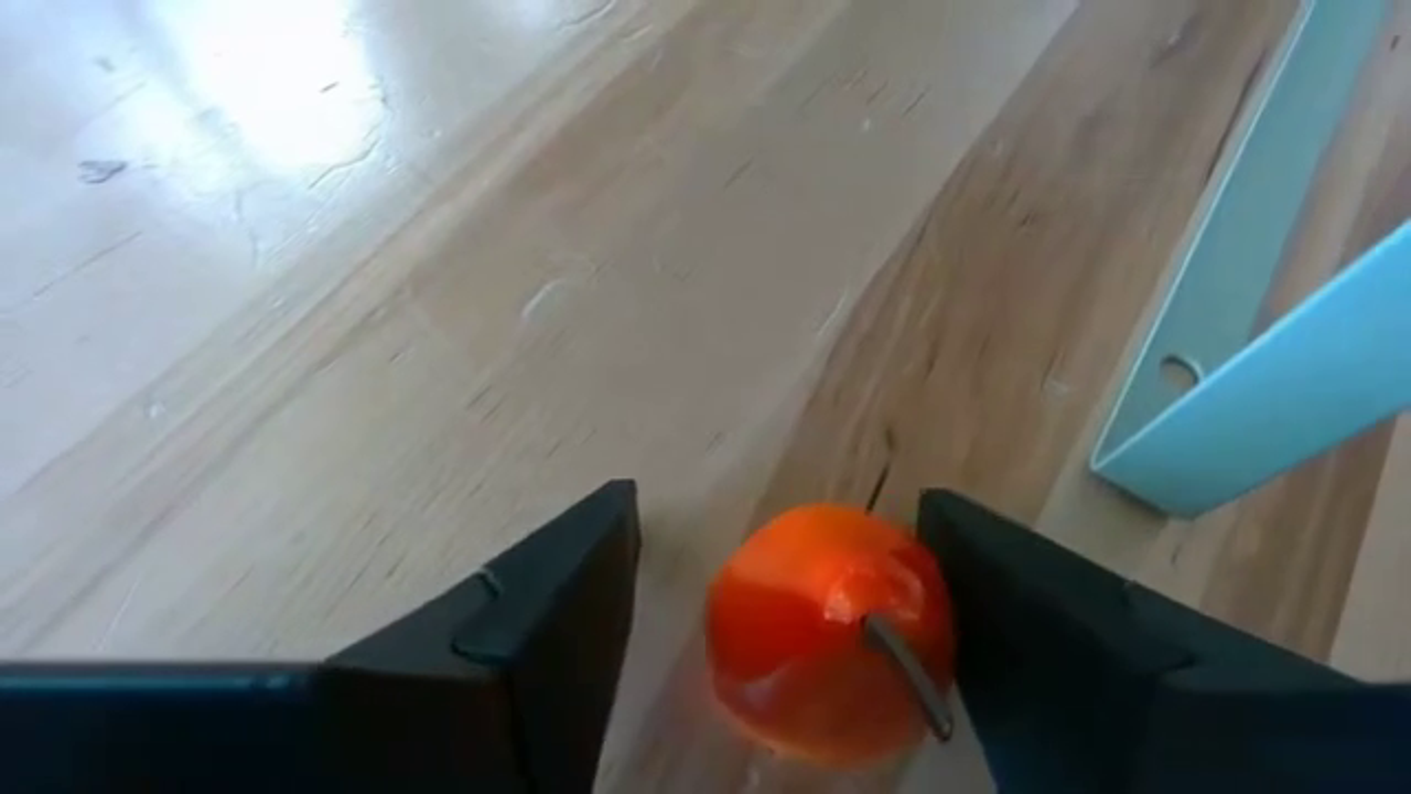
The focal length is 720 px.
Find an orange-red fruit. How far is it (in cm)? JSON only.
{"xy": [830, 565], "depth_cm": 7.4}
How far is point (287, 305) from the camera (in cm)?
11.3
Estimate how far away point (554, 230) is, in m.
0.121
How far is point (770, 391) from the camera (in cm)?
11.0
